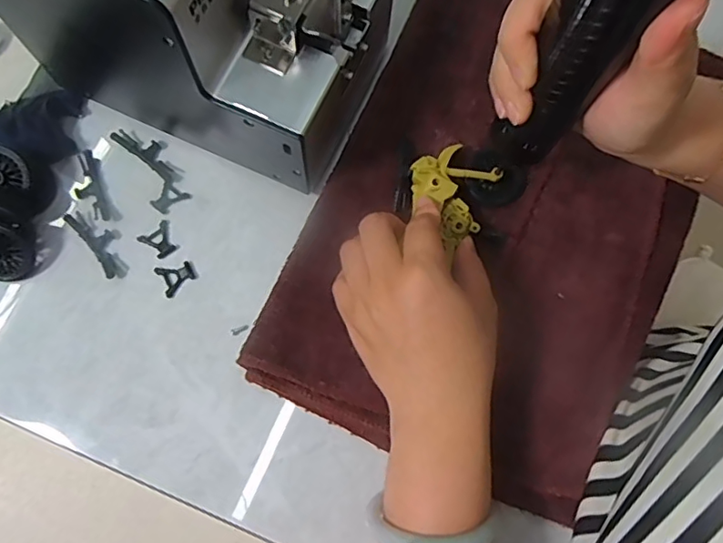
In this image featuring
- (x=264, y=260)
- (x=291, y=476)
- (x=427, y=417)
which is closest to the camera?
(x=427, y=417)

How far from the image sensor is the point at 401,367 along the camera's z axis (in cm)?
28.3

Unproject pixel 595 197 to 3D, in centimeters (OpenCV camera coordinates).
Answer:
(15.1, -4.8, 35.7)

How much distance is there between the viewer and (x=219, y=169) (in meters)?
0.36

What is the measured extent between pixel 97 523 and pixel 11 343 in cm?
11.8

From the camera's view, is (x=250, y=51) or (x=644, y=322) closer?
(x=250, y=51)

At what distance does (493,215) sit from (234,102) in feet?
0.56

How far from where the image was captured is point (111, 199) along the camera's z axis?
1.153ft

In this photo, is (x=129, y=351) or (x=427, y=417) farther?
(x=129, y=351)

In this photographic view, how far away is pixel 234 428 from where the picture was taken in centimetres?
32.2

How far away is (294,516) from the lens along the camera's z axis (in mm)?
310

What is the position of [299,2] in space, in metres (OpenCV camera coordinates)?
(-0.031, -0.134, 0.274)

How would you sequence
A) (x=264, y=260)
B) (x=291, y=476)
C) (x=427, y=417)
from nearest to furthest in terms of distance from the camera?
(x=427, y=417) → (x=291, y=476) → (x=264, y=260)

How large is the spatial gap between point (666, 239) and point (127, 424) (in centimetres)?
34.8

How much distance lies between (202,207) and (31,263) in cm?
10.7

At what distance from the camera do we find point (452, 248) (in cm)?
32.9

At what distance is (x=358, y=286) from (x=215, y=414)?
117mm

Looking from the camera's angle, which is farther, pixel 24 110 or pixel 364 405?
pixel 24 110

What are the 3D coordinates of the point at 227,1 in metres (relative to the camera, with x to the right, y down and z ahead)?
(-0.070, -0.141, 0.289)

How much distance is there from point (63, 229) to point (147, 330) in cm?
8.7

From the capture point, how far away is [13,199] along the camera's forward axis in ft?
1.04

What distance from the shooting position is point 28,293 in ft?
1.10

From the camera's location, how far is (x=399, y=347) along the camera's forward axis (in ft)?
0.93
